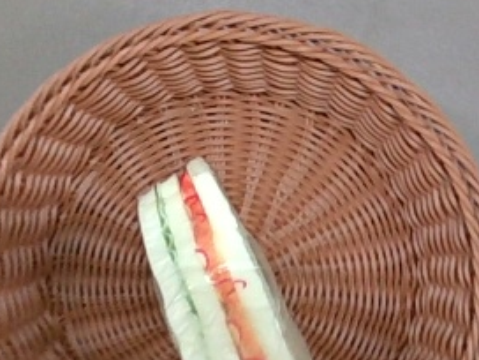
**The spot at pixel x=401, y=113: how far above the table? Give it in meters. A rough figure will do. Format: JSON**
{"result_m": 0.06}

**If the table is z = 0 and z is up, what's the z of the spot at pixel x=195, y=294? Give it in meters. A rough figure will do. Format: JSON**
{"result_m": 0.09}

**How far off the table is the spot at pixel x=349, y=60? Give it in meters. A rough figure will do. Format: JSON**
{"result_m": 0.05}

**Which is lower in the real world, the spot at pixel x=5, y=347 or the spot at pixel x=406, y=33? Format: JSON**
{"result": "spot at pixel x=406, y=33"}

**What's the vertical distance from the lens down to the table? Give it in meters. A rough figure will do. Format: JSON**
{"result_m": 0.41}

